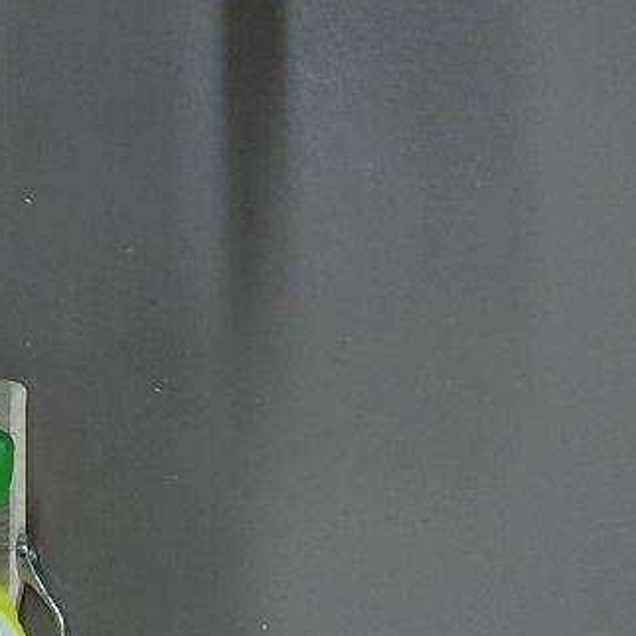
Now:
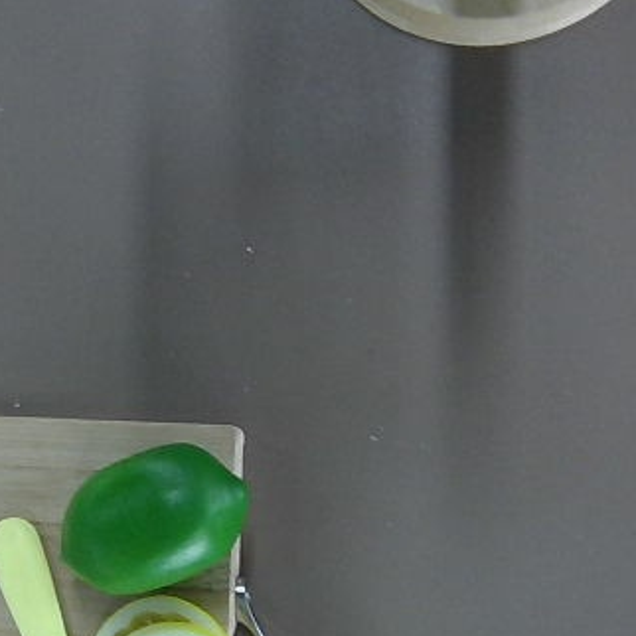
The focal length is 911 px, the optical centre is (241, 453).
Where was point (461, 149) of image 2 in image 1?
[237, 94]
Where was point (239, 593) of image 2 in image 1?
[22, 552]
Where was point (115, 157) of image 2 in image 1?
out of view
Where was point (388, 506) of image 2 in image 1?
[174, 459]
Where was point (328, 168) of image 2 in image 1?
[105, 116]
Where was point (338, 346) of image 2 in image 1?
[120, 298]
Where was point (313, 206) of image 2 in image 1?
[90, 155]
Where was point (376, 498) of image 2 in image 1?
[162, 451]
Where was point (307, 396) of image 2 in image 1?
[90, 349]
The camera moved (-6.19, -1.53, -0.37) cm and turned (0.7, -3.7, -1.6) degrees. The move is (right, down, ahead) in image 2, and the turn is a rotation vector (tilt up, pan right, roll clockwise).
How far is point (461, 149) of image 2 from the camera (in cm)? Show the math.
In image 1: (237, 94)
Lens distortion: small
With the camera's turn undone = (237, 94) rotated by (-0.7, 3.7, 1.6) degrees = (306, 107)
Parallax in x = 306 - 461 = -155 px
Pixels from centre = 306 - 241 = 65 px
Depth = (focal length × move right - pixels from centre × move ahead) / parallax = (911 × (-6.19) - 65 × (-0.37)) / (-155) = (-5639.09 - (-24.05)) / (-155) = -5615.04 / (-155) = 36.2 cm
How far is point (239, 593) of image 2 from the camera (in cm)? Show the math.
In image 1: (22, 552)
Lens distortion: small
With the camera's turn undone = (22, 552) rotated by (-0.7, 3.7, 1.6) degrees = (80, 557)
Parallax in x = 80 - 239 = -159 px
Pixels from centre = 80 - 241 = -161 px
Depth = (focal length × move right - pixels from centre × move ahead) / parallax = (911 × (-6.19) - (-161) × (-0.37)) / (-159) = (-5639.09 - 59.57) / (-159) = -5698.66 / (-159) = 35.8 cm
